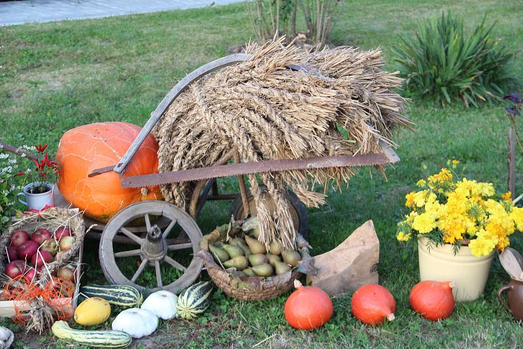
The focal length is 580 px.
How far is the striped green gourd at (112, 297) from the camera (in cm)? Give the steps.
Edge pixels: (80, 291), (144, 298)
Real size: about 38.4 cm
Size in pixels = sqrt((144 - 80)^2 + (298 - 291)^2) = 64 px
Depth = focal length * real size / size in pixels = 580 * 38.4 / 64 = 348.0 cm
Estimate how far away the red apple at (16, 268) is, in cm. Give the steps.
Edge pixels: (5, 269), (25, 269)
Real size: about 12.0 cm
Size in pixels = 25 - 5 = 20 px
Depth = focal length * real size / size in pixels = 580 * 12.0 / 20 = 348.0 cm
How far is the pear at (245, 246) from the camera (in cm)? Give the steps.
Edge pixels: (237, 237), (248, 256)
Real size: about 13.3 cm
Size in pixels = sqrt((248 - 237)^2 + (256 - 237)^2) = 22 px
Depth = focal length * real size / size in pixels = 580 * 13.3 / 22 = 350.6 cm
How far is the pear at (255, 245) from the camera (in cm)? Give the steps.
Edge pixels: (246, 235), (256, 253)
Real size: about 13.3 cm
Size in pixels = sqrt((256 - 246)^2 + (253 - 235)^2) = 21 px
Depth = focal length * real size / size in pixels = 580 * 13.3 / 21 = 367.3 cm
